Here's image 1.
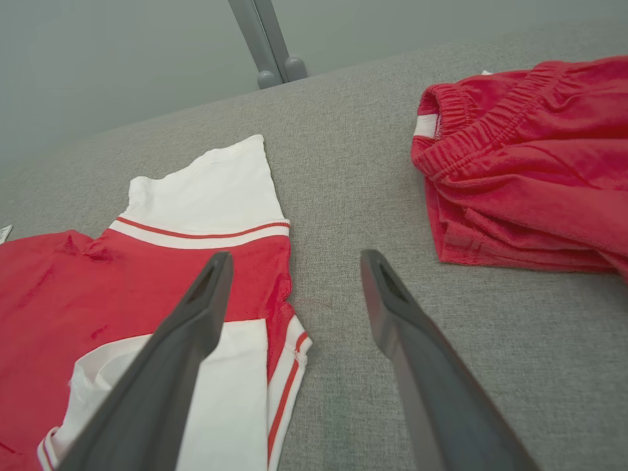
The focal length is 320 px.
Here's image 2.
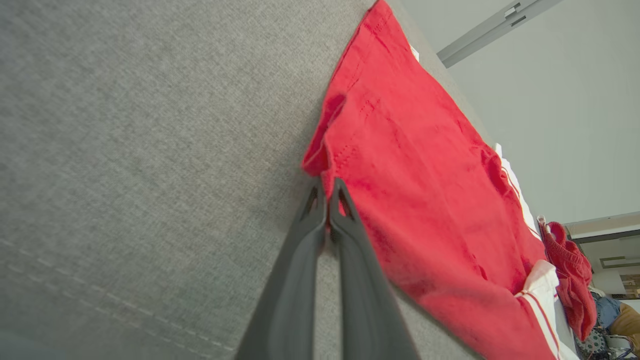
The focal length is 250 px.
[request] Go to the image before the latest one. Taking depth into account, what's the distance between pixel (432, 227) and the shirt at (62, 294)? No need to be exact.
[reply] That's roughly 28 cm.
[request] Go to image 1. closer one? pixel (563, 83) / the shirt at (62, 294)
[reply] Pretty sure it's pixel (563, 83).
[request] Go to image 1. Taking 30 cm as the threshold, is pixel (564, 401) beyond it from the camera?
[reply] No
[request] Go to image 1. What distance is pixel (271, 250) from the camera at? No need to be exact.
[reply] The depth is 20 cm.
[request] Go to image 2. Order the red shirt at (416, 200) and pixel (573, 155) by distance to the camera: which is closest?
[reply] The red shirt at (416, 200) is the nearer one.
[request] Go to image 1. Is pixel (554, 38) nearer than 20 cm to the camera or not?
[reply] No
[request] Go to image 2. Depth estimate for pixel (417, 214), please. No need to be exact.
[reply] Looks like 16 cm.
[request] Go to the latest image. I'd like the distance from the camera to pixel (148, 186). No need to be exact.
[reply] 9 cm or so.
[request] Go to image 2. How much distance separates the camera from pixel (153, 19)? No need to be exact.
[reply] The camera is 10 cm from pixel (153, 19).
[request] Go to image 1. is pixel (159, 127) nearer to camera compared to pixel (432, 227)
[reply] No
